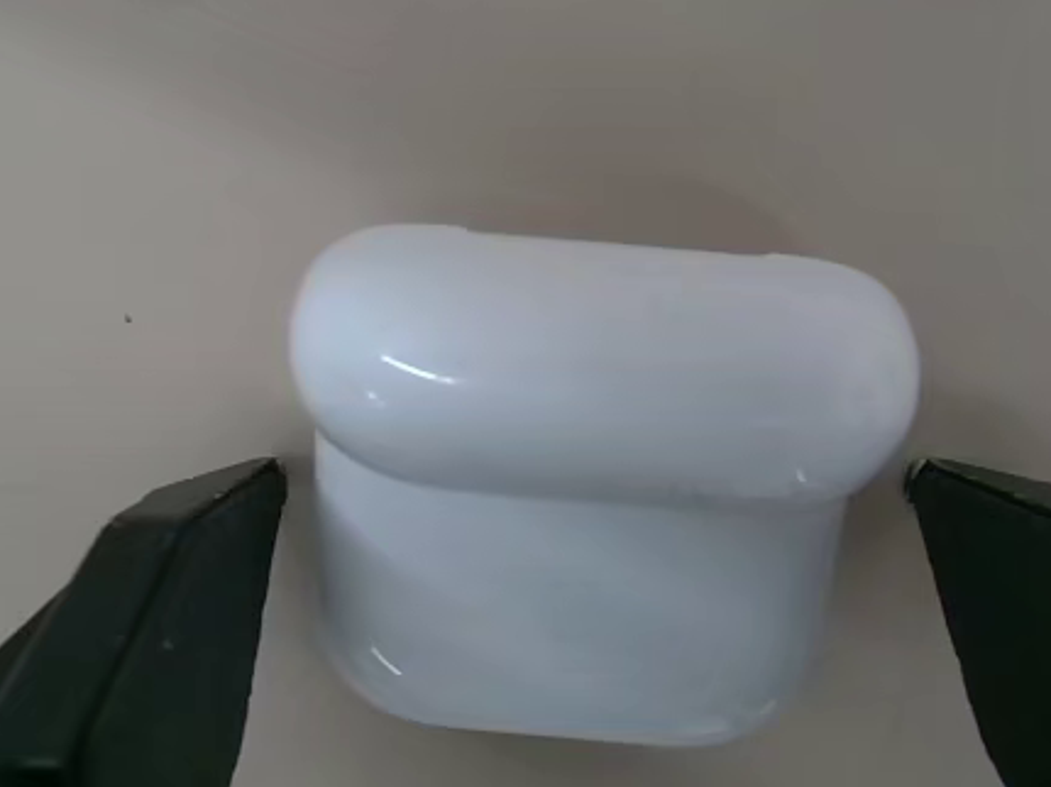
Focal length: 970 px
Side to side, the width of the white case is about 0.048 meters.
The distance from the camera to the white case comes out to 0.085 meters.
